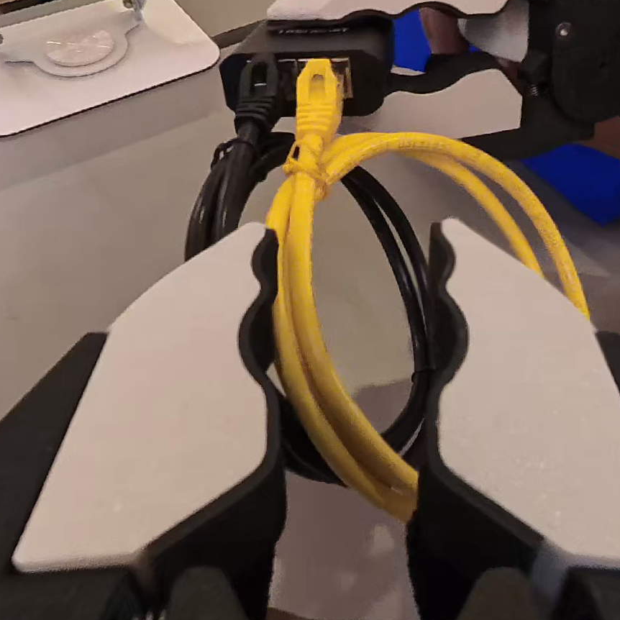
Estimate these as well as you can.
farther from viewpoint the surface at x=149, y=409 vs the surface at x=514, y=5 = the surface at x=514, y=5
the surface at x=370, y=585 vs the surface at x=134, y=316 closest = the surface at x=134, y=316
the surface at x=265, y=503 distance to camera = 2.9 in
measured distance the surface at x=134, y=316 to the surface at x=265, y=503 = 1.6 in
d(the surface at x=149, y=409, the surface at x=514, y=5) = 8.2 in
